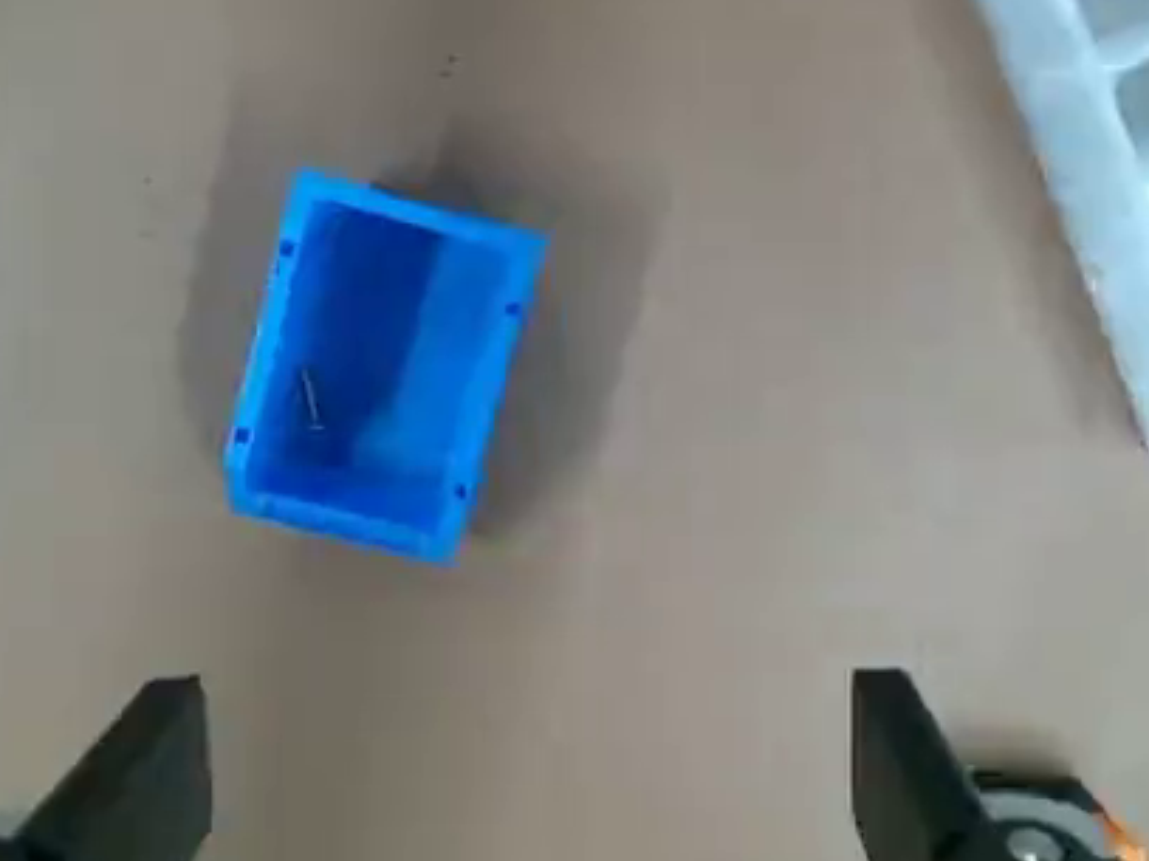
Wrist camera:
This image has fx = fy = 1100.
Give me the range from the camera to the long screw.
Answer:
~56.1 cm
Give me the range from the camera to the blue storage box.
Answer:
~57.0 cm
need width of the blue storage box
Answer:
~11.4 cm
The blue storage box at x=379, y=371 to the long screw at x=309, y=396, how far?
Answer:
~3.8 cm
